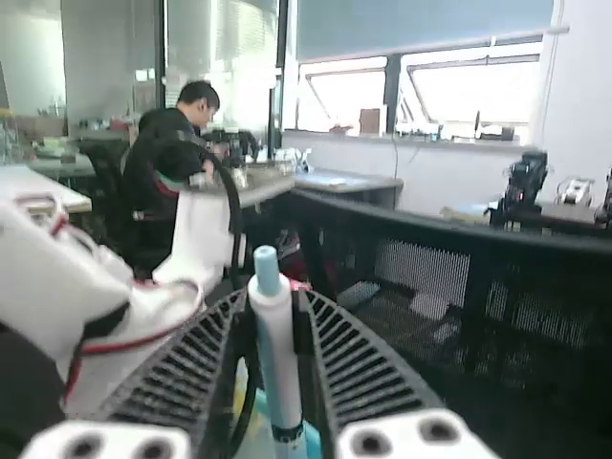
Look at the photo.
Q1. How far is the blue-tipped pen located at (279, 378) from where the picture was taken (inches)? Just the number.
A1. 5.2

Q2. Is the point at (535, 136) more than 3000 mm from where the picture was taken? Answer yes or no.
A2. no

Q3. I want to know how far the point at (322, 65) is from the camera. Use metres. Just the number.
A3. 2.470

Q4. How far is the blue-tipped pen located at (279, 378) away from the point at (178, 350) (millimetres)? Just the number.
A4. 44

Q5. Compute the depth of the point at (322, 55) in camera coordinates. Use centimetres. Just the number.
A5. 245.8

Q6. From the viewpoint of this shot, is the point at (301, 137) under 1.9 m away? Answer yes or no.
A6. no

